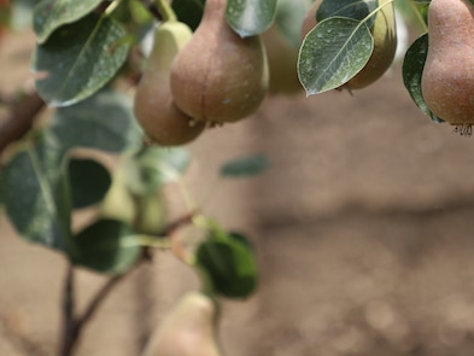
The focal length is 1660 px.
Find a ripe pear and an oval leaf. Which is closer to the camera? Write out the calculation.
Ripe pear: pixel (462, 65), depth ≈ 92.9 cm
Oval leaf: pixel (79, 59), depth ≈ 110.6 cm
Comparison: 92.9 < 110.6
Answer: ripe pear
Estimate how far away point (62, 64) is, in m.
1.103
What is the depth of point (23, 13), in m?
1.440
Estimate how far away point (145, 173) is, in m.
1.465
